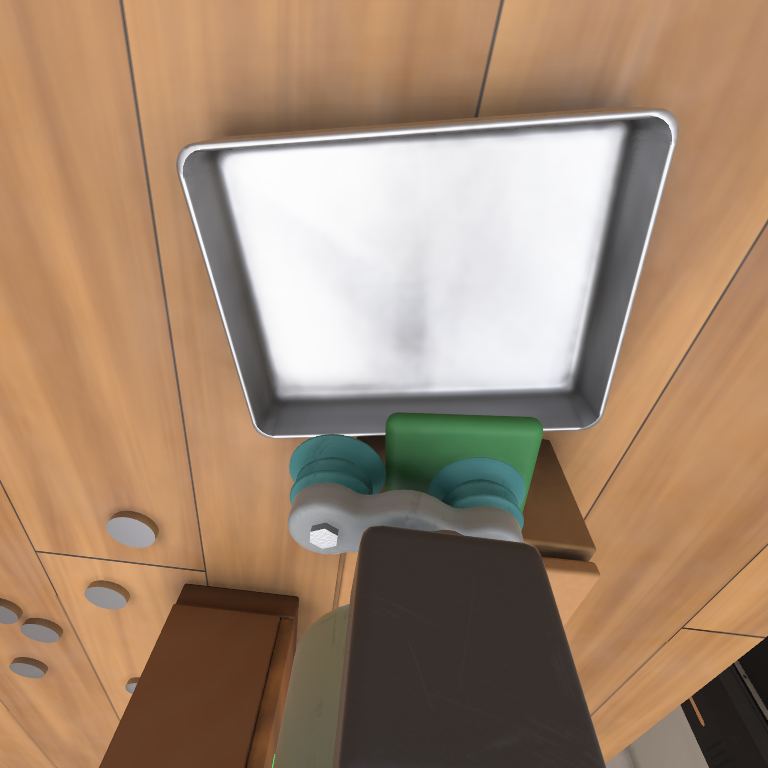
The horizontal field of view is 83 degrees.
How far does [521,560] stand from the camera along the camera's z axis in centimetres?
7.1

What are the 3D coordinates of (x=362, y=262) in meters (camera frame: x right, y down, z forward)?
(-0.010, -0.059, 0.209)

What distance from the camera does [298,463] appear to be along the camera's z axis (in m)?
0.14

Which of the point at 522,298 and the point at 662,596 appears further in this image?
the point at 662,596

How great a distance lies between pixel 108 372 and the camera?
25.4 centimetres

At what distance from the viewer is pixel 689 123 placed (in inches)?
6.88

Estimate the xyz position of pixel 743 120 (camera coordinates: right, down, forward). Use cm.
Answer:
(14.5, -10.6, 17.4)

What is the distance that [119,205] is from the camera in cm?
20.1

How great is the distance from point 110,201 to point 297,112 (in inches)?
3.87

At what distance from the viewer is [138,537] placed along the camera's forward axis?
13.01 inches

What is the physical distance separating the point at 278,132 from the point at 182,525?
0.28 metres

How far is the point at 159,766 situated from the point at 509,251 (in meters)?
0.37

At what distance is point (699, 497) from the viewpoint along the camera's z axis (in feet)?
0.96

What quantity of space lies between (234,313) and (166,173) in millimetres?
68

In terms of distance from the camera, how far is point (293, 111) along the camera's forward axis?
0.18 m

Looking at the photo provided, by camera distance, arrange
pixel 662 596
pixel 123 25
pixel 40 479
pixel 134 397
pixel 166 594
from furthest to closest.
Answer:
pixel 166 594 → pixel 662 596 → pixel 40 479 → pixel 134 397 → pixel 123 25

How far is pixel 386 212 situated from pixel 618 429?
0.19 meters

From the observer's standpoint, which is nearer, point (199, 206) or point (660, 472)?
point (199, 206)

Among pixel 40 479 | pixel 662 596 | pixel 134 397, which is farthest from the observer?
pixel 662 596

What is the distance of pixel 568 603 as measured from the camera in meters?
0.20

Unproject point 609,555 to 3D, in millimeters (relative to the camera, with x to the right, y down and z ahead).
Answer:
(173, 132, 330)

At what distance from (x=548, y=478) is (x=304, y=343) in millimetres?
154
